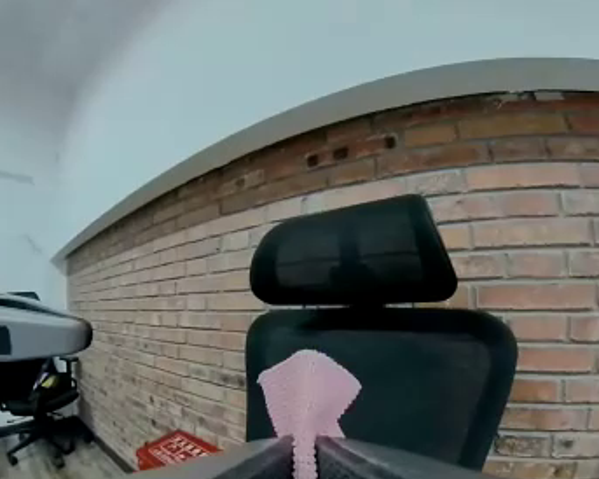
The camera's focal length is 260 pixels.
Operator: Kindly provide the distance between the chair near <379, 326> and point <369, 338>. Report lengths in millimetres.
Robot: 32 mm
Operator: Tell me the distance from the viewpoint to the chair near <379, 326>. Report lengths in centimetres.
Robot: 49.1 cm
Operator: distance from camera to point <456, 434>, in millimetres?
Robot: 325 mm
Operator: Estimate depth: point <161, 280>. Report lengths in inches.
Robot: 43.0 in
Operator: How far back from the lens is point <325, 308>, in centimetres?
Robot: 58.1 cm
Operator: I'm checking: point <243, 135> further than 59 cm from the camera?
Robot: Yes
